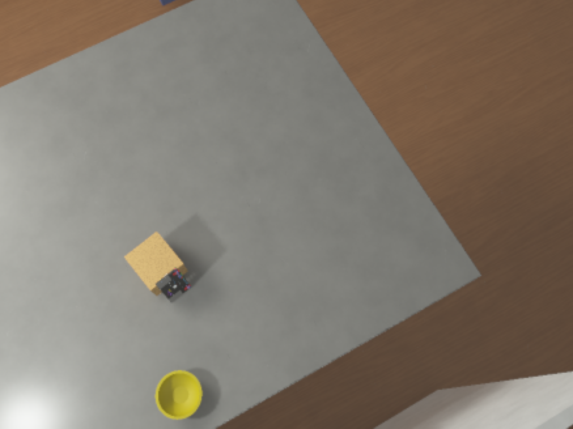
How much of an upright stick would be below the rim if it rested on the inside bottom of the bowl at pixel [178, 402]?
2 cm

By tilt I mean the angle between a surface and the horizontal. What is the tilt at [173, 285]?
68 degrees

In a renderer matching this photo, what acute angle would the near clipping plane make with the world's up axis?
72 degrees

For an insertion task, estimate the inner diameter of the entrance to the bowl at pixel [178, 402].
7 cm

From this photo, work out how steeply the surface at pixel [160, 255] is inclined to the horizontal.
0 degrees

